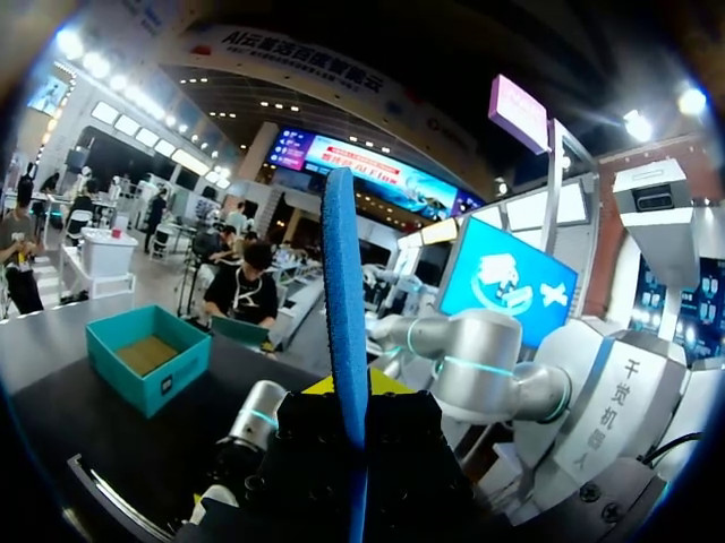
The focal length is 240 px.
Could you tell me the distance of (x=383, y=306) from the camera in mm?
3302

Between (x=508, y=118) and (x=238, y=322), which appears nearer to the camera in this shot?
(x=238, y=322)

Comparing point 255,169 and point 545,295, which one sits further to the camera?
point 255,169

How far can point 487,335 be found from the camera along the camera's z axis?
30.1cm

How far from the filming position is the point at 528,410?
11.75 inches

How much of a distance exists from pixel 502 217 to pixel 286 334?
393.8cm

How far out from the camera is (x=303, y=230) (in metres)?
6.450

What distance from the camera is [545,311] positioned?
1.337 m

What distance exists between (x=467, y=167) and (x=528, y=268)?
164.91 inches

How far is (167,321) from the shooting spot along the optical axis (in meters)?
0.676

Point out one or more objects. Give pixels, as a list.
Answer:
- insole (342, 294)

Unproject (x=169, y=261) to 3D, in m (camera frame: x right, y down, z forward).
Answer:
(-3.820, -0.304, 3.659)

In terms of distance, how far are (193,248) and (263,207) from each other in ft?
13.985

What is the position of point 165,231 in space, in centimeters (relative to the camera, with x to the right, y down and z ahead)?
(-365.1, -85.9, 333.7)

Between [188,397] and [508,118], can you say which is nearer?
[188,397]

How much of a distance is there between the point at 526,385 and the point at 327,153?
250.64 inches

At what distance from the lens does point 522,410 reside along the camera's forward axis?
0.298 m

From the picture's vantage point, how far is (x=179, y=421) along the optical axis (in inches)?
16.17
